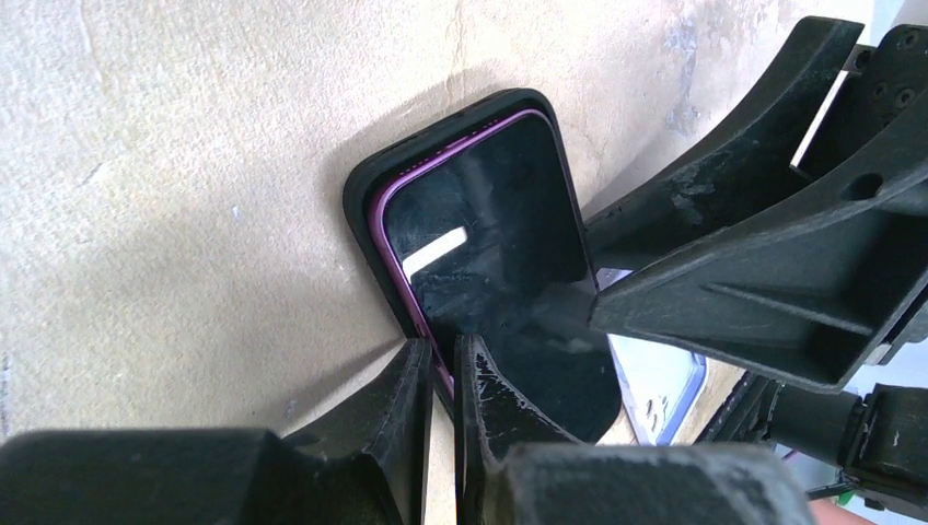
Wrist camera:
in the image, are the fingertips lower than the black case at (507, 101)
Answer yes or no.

Yes.

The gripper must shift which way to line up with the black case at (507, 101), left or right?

Looks like right.

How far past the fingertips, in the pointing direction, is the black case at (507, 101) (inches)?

About 2.4 in, forward only.

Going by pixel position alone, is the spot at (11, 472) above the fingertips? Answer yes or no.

No.

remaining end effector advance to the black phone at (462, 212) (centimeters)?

2.7 cm.

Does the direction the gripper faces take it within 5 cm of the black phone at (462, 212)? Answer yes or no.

yes

